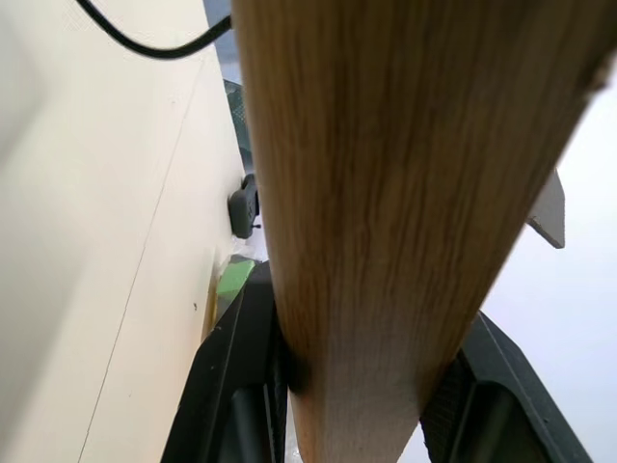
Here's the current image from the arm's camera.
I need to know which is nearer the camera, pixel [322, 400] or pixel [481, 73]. Of pixel [322, 400] and pixel [481, 73], the one in front from the camera's view is pixel [481, 73].
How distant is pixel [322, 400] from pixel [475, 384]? As the crow flies, pixel [475, 384] to pixel [322, 400] is 2.6 centimetres.
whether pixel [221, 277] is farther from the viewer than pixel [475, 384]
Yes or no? Yes.
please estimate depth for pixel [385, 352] Pixel [385, 352] lies at roughly 5.8 centimetres from the camera.
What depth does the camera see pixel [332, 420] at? Pixel [332, 420] lies at roughly 7.3 centimetres from the camera.
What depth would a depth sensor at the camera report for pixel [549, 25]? The z-distance from the camera to pixel [549, 25] is 3.5 centimetres.
